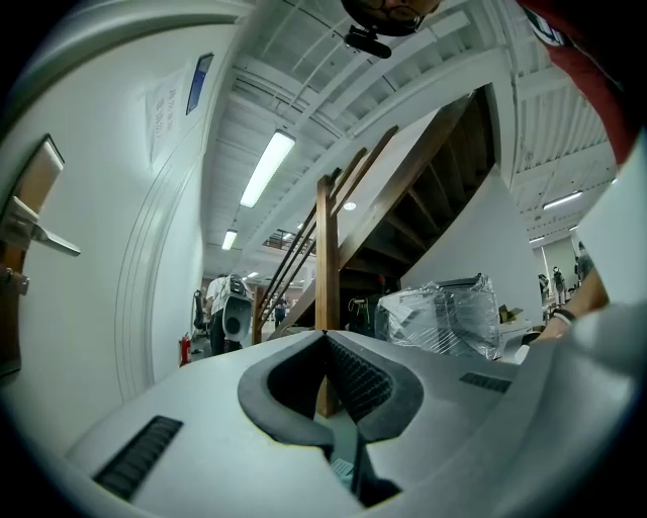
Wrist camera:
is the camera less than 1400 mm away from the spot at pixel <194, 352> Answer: no
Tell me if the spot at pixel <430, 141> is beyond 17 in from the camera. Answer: yes
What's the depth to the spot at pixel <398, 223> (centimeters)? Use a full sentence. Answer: Along the camera's viewing axis, the spot at pixel <398, 223> is 159.6 cm out.
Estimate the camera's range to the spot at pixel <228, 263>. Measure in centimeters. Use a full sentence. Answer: The spot at pixel <228, 263> is at a depth of 556.7 cm.
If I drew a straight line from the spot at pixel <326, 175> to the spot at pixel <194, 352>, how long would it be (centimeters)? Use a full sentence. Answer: The distance from the spot at pixel <326, 175> to the spot at pixel <194, 352> is 405.2 cm.
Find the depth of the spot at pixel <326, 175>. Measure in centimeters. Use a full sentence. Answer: The distance from the camera to the spot at pixel <326, 175> is 194.5 cm.
